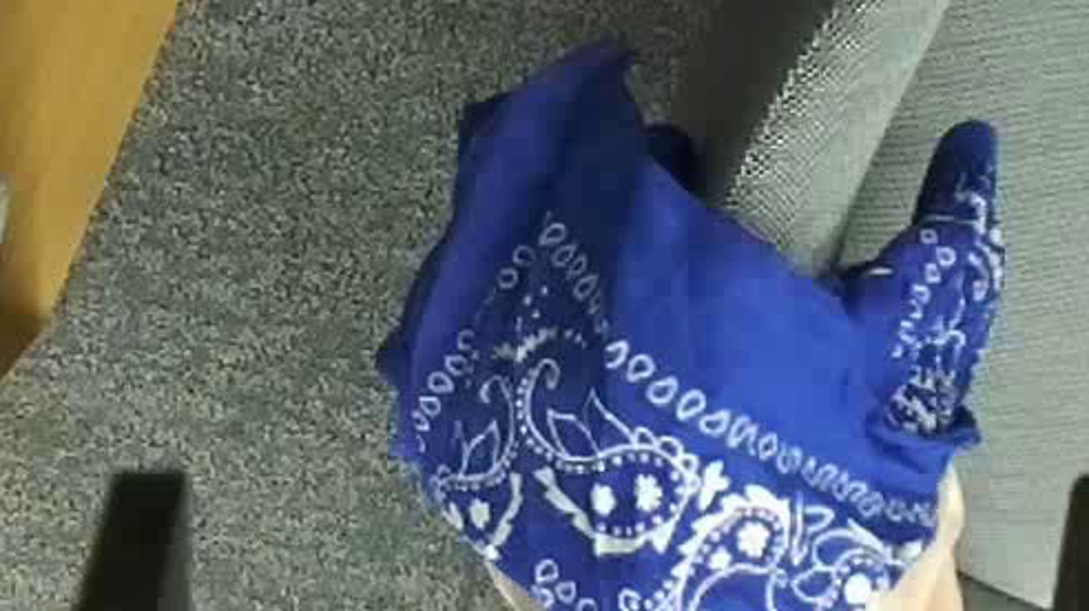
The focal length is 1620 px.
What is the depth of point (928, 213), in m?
0.591
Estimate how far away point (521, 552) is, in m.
0.598
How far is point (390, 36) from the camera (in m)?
1.292
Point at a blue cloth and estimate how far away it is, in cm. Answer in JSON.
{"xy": [685, 421], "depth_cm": 51.8}
